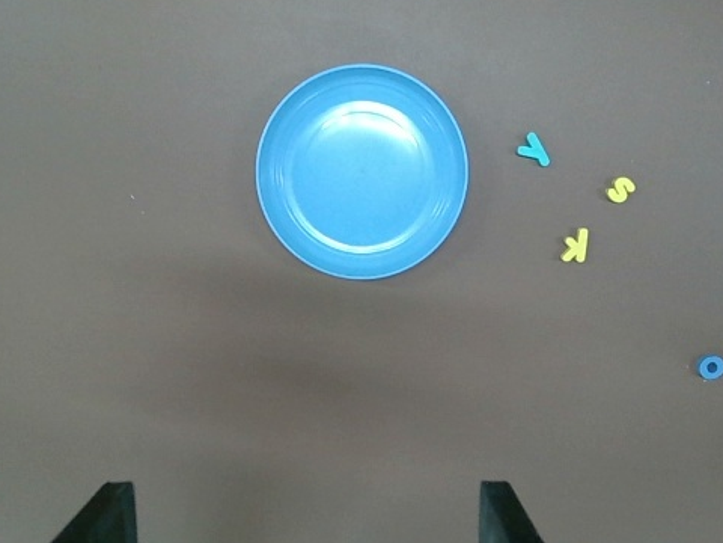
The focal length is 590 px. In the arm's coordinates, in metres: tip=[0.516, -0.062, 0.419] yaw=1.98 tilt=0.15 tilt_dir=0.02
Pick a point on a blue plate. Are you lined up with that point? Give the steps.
Blue plate: pixel (363, 165)
Spot straight below the gripper: (360, 239)
Error right in the image ~ 0.004 m
Error up in the image ~ 0.071 m
Image right, in the arm's axes = (cos(yaw), sin(yaw)) = (cos(1.98), sin(1.98)) = (-0.398, 0.917)
Image up, in the arm's axes = (-sin(yaw), cos(yaw)) = (-0.917, -0.398)
Move = error right * image right + error up * image up = 0.004 * (-0.398, 0.917) + 0.071 * (-0.917, -0.398) = (-0.067, -0.025) m
Goal = tip + move = (0.516, -0.062) + (-0.067, -0.025) = (0.449, -0.087) m
Length of the move = sqrt((-0.067)**2 + (-0.025)**2) = 0.072 m
Lined up (within 0.02 m)? 0.072 >= 0.02, so no
